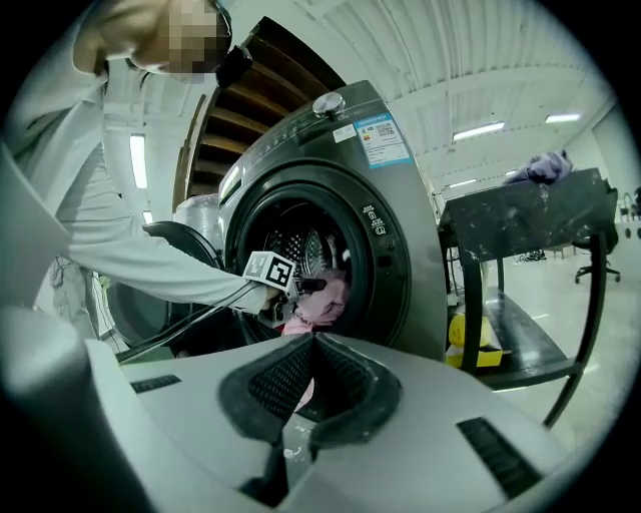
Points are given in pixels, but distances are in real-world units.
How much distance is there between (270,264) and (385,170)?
0.256 meters

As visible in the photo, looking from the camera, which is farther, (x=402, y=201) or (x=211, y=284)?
(x=211, y=284)

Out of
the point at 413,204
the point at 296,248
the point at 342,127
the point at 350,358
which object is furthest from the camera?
the point at 296,248

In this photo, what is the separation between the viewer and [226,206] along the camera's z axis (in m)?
0.437

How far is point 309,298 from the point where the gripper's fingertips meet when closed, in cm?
25.8

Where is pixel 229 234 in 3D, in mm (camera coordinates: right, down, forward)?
(-270, -68, 424)

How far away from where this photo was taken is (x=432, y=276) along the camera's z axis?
7.02 inches

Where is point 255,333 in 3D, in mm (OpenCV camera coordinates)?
(-187, 230, 411)

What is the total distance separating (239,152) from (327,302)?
1771 millimetres

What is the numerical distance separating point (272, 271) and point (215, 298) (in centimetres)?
12.1

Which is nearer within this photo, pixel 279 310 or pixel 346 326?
pixel 346 326

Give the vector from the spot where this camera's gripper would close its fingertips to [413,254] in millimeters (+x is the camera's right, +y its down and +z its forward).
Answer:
(139, -56, 82)

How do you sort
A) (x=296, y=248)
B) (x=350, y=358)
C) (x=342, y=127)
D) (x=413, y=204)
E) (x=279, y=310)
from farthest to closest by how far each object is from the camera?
(x=296, y=248) > (x=279, y=310) > (x=342, y=127) > (x=413, y=204) > (x=350, y=358)

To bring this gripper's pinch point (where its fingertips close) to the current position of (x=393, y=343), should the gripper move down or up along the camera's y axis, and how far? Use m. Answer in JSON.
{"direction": "down", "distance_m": 0.082}

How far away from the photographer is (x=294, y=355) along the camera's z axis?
8.2cm

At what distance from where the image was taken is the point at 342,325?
0.845 feet

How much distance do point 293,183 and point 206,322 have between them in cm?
45.4

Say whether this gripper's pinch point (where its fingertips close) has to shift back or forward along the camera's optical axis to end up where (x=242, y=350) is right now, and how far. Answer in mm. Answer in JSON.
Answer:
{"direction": "back", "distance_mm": 33}

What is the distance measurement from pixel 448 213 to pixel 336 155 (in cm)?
28.0

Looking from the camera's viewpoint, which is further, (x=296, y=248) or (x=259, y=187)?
(x=296, y=248)

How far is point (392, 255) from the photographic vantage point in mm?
210

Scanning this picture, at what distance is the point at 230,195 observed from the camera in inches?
16.59

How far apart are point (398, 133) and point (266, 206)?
0.309m

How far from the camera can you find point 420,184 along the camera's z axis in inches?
7.05

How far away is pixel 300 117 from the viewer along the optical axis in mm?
268

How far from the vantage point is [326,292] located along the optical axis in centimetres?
35.3

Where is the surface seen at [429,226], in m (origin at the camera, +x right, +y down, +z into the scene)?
(0.152, -0.041, 0.178)
